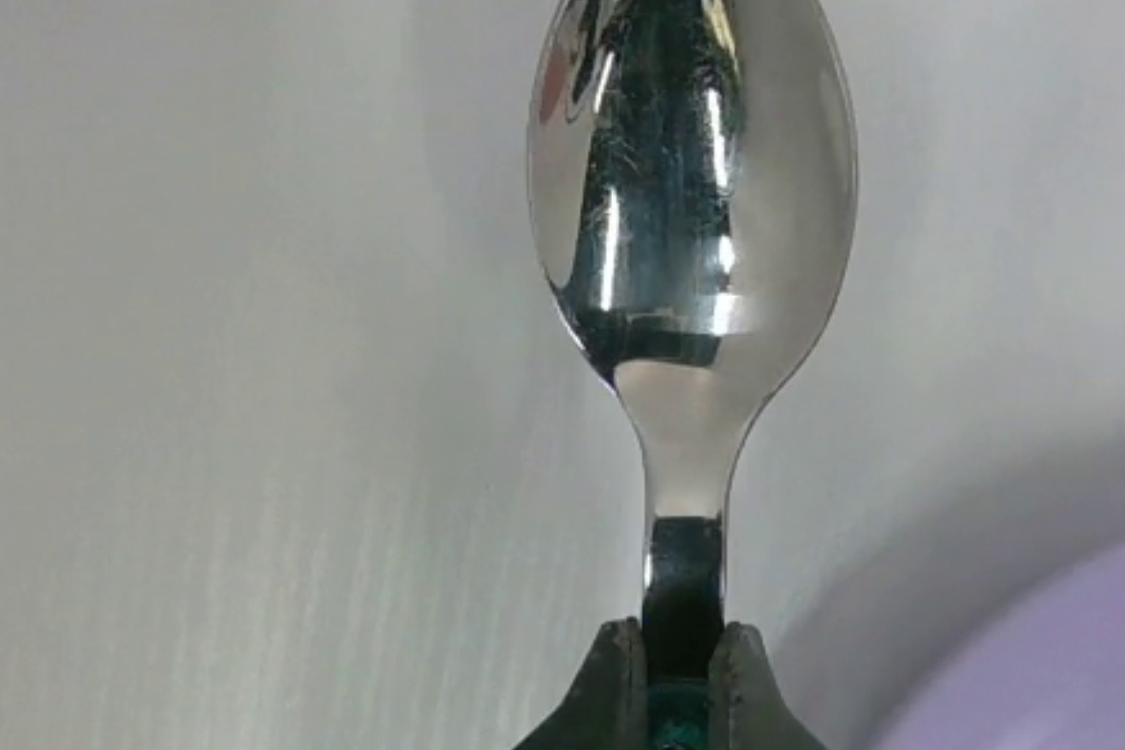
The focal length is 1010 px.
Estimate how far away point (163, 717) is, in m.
0.19
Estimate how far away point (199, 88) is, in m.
0.18
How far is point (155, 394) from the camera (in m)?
0.18
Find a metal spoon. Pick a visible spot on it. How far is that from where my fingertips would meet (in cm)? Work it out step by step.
Where the fingertips would meet: at (682, 652), depth ≈ 14.9 cm
Metal spoon: at (694, 142), depth ≈ 12.2 cm
Ahead = object depth − fingertip depth = 12.2 − 14.9 = -2.7 cm
Right of the fingertips ≈ 0.1 cm
Down from the fingertips ≈ -6.5 cm
Total distance = √(ahead² + right² + down²) = √((-2.7)² + 0.1² + (-6.5)²) = 7.0 cm
